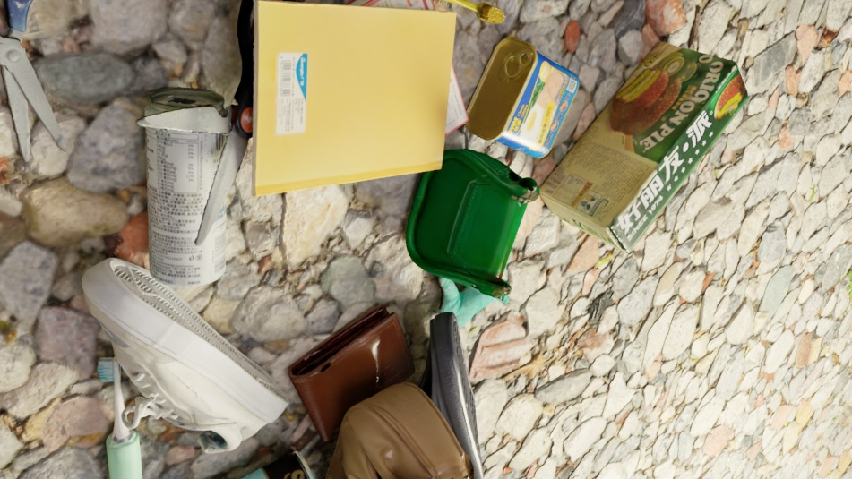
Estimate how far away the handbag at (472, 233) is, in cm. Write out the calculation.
Edges: (488, 155), (451, 280)
Real span across the line of sight ≈ 12.7 cm
Span in the image = √((488 - 451)² + (280 - 155)²) = 130 px
Focal length ≈ 820 px
Depth = focal length × real span / span in the image = 820 × 12.7 / 130 = 80.1 cm
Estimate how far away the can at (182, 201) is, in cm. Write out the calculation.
Edges: (184, 87), (184, 290)
Real span across the line of sight ≈ 15.6 cm
Span in the image = 290 - 87 = 203 px
Depth = focal length × real span / span in the image = 820 × 15.6 / 203 = 63.0 cm
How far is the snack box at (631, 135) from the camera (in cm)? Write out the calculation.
Edges: (719, 56), (580, 229)
Real span across the line of sight ≈ 24.9 cm
Span in the image = √((719 - 580)² + (229 - 56)²) = 222 px
Depth = focal length × real span / span in the image = 820 × 24.9 / 222 = 92.0 cm
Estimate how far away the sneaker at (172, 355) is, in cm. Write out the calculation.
Edges: (82, 276), (259, 431)
Real span across the line of sight ≈ 19.1 cm
Span in the image = √((259 - 82)² + (431 - 276)²) = 235 px
Depth = focal length × real span / span in the image = 820 × 19.1 / 235 = 66.6 cm
